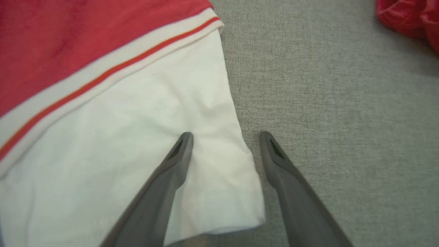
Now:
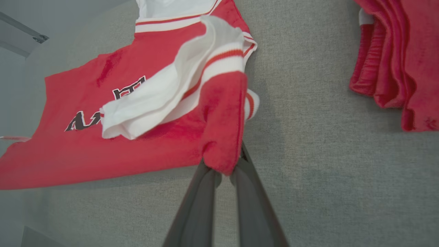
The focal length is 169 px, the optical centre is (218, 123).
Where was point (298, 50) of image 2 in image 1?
out of view
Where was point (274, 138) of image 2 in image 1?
[293, 65]
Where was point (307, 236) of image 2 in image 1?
[350, 215]
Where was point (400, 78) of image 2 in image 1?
out of view
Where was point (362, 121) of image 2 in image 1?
[395, 58]
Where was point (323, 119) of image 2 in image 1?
[354, 50]
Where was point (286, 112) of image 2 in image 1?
[307, 35]
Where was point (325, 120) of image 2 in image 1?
[356, 52]
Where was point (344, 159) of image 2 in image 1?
[385, 99]
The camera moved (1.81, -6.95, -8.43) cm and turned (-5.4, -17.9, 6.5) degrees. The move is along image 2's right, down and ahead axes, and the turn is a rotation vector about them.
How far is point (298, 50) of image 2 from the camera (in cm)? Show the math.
Match in image 1: out of view, so can't triangulate
Estimated depth ≈ 18.2 cm
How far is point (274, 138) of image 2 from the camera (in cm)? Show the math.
Match in image 1: (293, 65)
Lens distortion: small
Without the rotation = (293, 65) rotated by (5.4, 17.9, -6.5) degrees = (364, 17)
Shift in y = 17 − 138 = -121 px
Pixels from centre = 17 − 123 = -106 px
Depth = (focal length × move down − pixels from centre × move ahead) / shift = (169 × (-6.95) − (-106) × (-8.43)) / (-121) = (-1174.55 − 893.58) / (-121) = -2068.13 / (-121) = 17.1 cm
